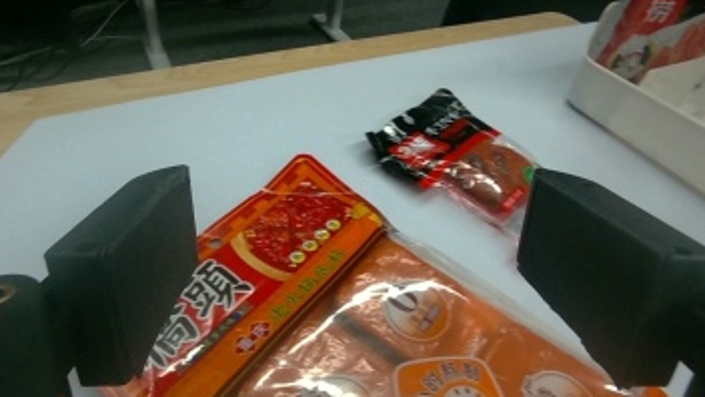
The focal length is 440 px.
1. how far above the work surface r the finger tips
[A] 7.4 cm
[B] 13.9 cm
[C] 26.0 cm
B
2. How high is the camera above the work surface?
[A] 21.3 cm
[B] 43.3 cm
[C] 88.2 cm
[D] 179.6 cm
A
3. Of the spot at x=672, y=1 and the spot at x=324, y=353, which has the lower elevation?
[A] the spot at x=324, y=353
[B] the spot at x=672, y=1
A
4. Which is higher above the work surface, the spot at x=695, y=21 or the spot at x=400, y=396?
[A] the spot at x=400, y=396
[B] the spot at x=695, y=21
B
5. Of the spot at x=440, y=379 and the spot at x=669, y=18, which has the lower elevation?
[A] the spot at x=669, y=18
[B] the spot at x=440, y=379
B
